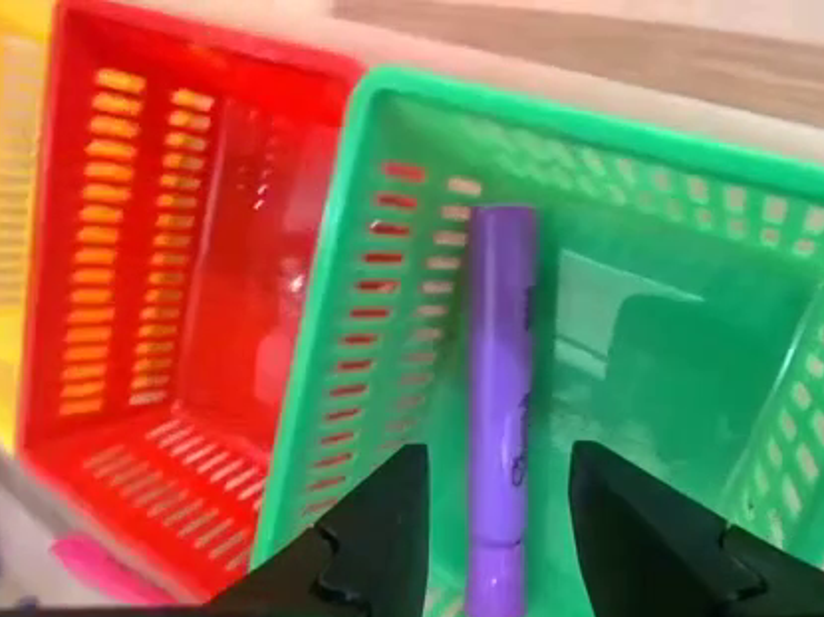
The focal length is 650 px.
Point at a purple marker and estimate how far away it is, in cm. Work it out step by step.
Pixel: (501, 241)
Endpoints: (472, 418), (528, 418)
Span in the image = 528 − 472 = 56 px
True span ≈ 1.5 cm
Distance = focal length × true span ÷ span in the image = 650 × 1.5 ÷ 56 = 17.4 cm
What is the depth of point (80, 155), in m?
0.20
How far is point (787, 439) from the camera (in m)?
0.13
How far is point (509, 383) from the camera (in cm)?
17.0
